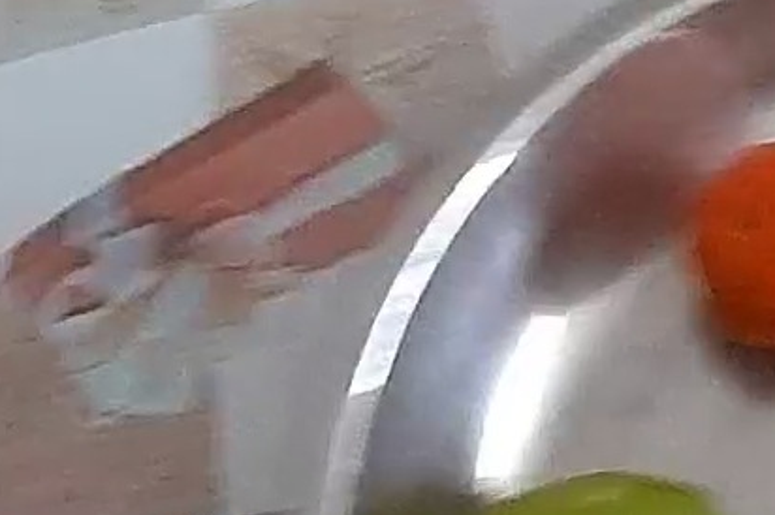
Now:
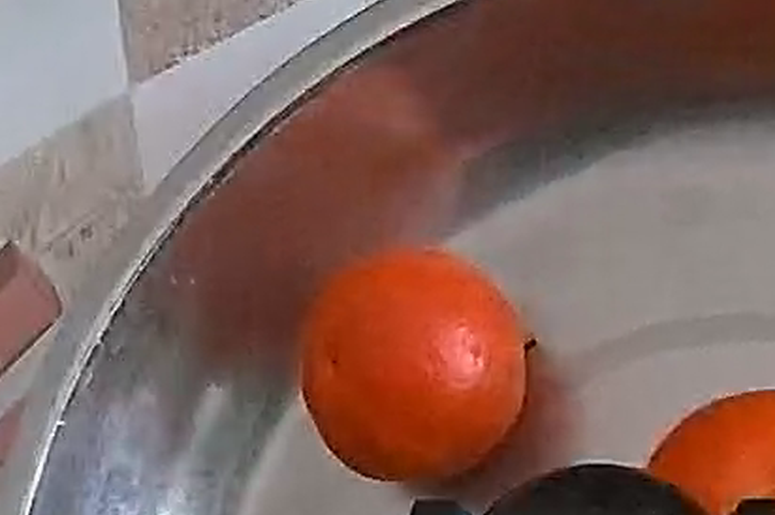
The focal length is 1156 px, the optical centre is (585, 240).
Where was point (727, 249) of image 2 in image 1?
out of view
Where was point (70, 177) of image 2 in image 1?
[402, 13]
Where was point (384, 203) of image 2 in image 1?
[762, 104]
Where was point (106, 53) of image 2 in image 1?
out of view
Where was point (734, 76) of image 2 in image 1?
out of view
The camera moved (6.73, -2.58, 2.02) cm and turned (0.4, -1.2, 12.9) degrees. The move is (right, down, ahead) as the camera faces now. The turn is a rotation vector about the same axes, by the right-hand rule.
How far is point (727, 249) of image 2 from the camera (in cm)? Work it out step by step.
Match in image 1: out of view, so can't triangulate
Depth by eye ≈ 19.3 cm
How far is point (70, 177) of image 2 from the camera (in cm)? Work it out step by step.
Match in image 1: (402, 13)
Lens distortion: too large to triangulate
Depth by eye ≈ 23.6 cm
